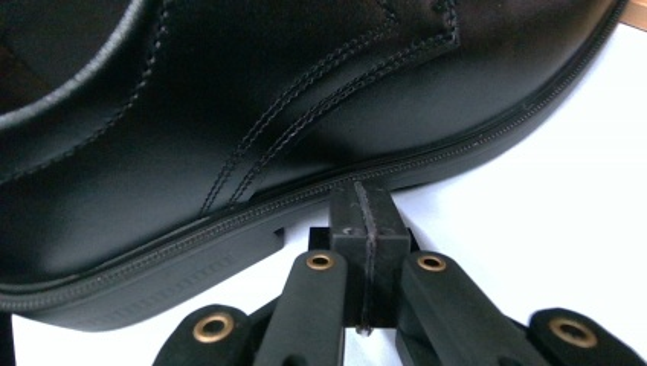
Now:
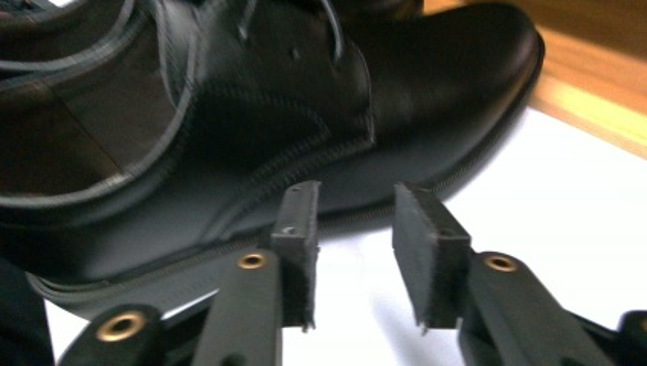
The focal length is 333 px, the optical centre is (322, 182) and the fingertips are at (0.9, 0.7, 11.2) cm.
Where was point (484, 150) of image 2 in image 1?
[581, 65]
